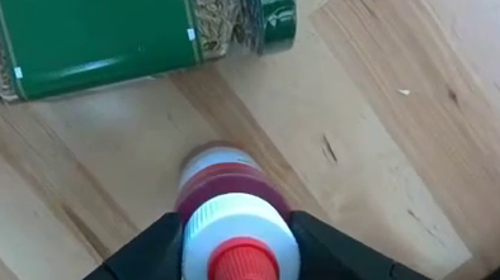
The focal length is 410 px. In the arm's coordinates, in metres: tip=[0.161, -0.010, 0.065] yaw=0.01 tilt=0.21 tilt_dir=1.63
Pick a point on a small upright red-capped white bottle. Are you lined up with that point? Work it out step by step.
Small upright red-capped white bottle: at (232, 242)
Going straight down, the gripper lands at: (243, 235)
Offset right in the image ~ -0.004 m
Offset up in the image ~ 0.004 m
Image right, in the arm's axes = (cos(yaw), sin(yaw)) = (cos(0.01), sin(0.01)) = (1.000, 0.010)
Image up, in the arm's axes = (-sin(yaw), cos(yaw)) = (-0.010, 1.000)
Move = offset right * image right + offset up * image up = -0.004 * (1.000, 0.010) + 0.004 * (-0.010, 1.000) = (-0.004, 0.004) m
New position = tip + move = (0.161, -0.010) + (-0.004, 0.004) = (0.157, -0.006) m
Distance to move = sqrt((-0.004)**2 + 0.004**2) = 0.006 m
Lined up (within 0.02 m)? 0.006 < 0.02, so yes
